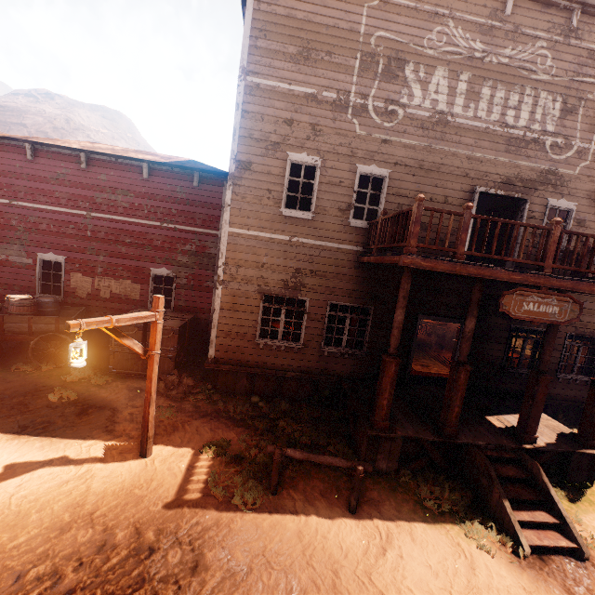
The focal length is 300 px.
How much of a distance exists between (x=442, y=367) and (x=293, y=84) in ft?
36.4

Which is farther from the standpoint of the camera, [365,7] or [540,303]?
[365,7]

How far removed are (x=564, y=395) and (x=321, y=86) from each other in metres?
12.6

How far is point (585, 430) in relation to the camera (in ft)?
23.7

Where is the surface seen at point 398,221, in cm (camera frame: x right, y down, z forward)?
(225, -169, 662)

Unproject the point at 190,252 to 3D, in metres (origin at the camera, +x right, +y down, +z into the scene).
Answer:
(-4.08, -1.71, 11.30)

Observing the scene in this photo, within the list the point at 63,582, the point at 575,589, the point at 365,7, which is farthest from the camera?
the point at 365,7

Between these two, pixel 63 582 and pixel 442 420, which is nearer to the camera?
pixel 63 582

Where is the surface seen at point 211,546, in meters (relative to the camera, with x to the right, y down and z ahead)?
(-1.31, 3.79, 4.54)

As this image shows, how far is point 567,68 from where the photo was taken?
8.59m

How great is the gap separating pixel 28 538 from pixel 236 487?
3.06 m

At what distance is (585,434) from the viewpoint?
23.7ft

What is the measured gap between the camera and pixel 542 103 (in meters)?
8.68

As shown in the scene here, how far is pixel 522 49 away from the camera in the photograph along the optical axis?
842cm

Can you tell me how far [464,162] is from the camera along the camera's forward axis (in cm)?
872

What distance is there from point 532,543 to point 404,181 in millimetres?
8496

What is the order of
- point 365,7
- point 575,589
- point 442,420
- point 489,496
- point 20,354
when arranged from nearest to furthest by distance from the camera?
point 575,589, point 489,496, point 442,420, point 365,7, point 20,354

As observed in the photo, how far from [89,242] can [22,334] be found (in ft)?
12.3

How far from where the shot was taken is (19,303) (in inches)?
353

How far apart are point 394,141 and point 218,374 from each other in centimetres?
861

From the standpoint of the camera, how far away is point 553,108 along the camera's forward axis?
8.72 meters

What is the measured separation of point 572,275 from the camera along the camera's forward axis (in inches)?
329
